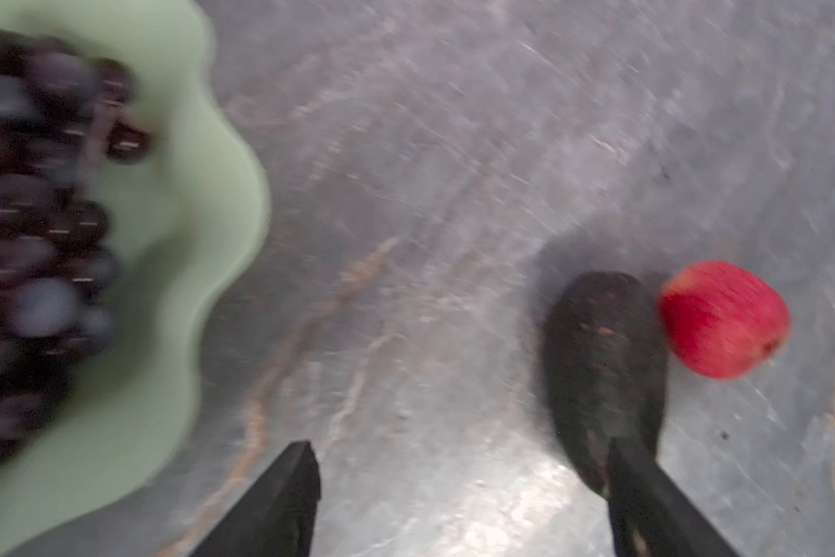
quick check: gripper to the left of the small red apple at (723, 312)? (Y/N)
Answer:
Y
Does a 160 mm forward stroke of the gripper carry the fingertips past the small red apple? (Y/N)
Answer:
Y
